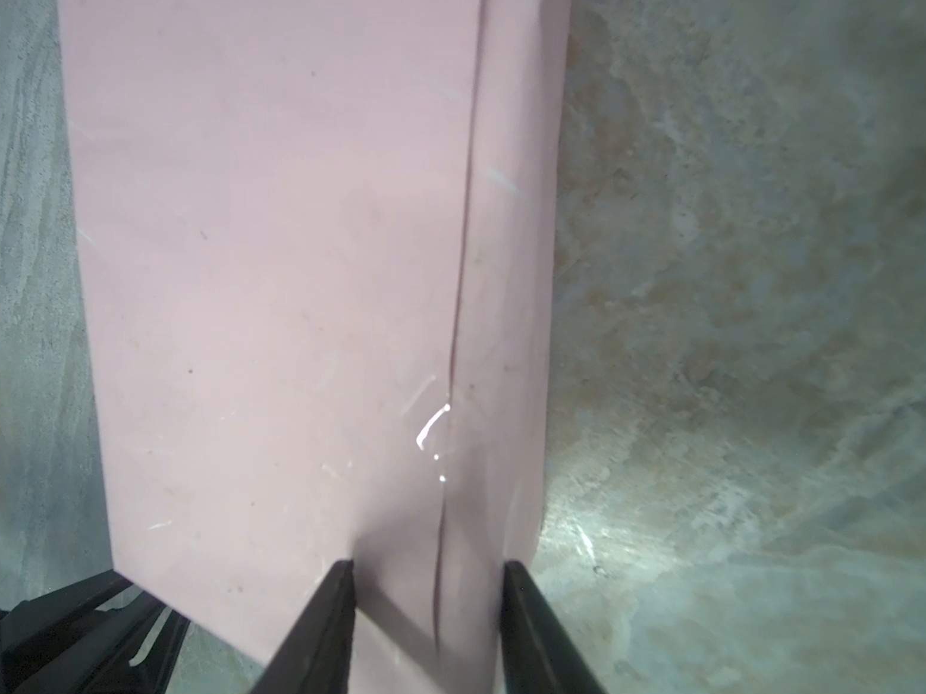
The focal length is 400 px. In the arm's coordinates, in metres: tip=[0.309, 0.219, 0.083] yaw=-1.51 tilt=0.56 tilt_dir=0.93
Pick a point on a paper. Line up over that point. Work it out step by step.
Paper: at (313, 150)
Where the gripper would land: (423, 583)
Offset right in the image ≈ -0.022 m
Offset up in the image ≈ 0.092 m
Image right, in the arm's axes = (cos(yaw), sin(yaw)) = (cos(-1.51), sin(-1.51)) = (0.061, -0.998)
Image up, in the arm's axes = (-sin(yaw), cos(yaw)) = (0.998, 0.061)
Move = offset right · image right + offset up · image up = -0.022 · (0.061, -0.998) + 0.092 · (0.998, 0.061) = (0.090, 0.028) m
Goal = tip + move = (0.309, 0.219) + (0.090, 0.028) = (0.399, 0.247) m
Length of the move = √(0.090² + 0.028²) = 0.094 m
Lined up before moving (within 0.02 m)? 0.094 ≥ 0.02, so no
